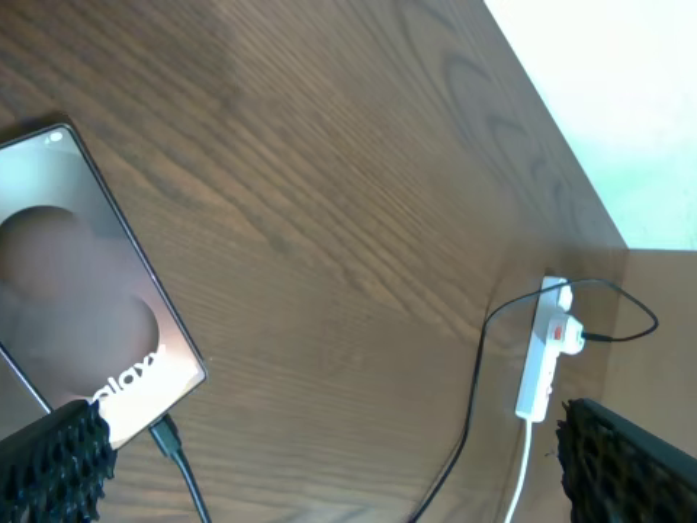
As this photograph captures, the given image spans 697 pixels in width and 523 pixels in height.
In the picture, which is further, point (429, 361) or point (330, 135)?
point (429, 361)

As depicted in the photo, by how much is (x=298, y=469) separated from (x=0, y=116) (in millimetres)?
300

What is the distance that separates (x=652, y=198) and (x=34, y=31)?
91.9 centimetres

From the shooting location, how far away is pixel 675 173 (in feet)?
2.439

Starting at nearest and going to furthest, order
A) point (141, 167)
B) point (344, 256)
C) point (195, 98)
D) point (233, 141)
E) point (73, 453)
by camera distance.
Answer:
point (73, 453) → point (141, 167) → point (195, 98) → point (233, 141) → point (344, 256)

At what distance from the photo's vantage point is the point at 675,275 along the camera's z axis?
0.990 metres

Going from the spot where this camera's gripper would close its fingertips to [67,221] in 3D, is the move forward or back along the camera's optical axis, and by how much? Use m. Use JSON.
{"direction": "forward", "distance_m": 0.126}

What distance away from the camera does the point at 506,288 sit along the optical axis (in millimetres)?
613

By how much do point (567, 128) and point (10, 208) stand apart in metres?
0.709

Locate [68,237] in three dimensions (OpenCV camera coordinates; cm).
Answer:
(-13.5, -1.2, 22.2)

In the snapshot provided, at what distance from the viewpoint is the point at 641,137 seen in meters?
0.677

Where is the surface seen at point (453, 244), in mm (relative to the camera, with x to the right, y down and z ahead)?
(111, -18, 508)

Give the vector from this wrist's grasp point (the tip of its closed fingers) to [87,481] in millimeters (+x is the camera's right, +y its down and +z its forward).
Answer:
(-46, 8, -7)

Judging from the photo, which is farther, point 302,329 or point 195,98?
point 302,329

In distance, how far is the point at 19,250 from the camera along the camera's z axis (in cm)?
20.8

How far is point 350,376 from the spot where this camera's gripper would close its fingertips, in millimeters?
312

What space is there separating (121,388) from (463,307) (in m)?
0.382

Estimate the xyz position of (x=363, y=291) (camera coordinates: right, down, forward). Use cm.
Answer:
(1.2, 2.5, 40.3)

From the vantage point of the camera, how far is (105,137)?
23.9cm

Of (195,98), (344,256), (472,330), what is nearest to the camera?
(195,98)

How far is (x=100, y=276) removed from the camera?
0.235 meters

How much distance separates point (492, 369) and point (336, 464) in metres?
0.285

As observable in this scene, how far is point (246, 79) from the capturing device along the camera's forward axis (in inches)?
11.78

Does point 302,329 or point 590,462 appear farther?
point 302,329

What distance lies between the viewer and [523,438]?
27.51 inches

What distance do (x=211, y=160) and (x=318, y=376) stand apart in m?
0.185

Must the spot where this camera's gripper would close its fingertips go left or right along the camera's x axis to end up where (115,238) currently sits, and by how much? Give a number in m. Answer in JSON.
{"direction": "left", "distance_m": 0.116}
